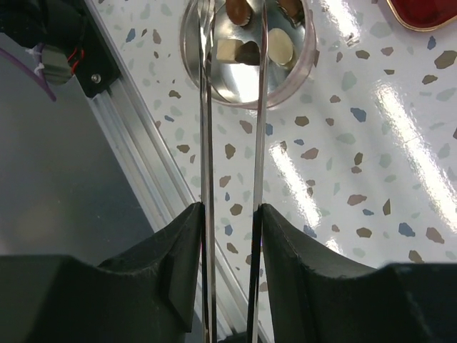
Question: A puck slides from the red tray near (418, 14) horizontally toward the left border of the image. Will it go over the image's central vertical line?
Answer: Yes.

Question: Tapping the red tray near (418, 14) on its right edge sends it which way, toward the centre or away from the centre of the image?
Answer: Toward the centre.

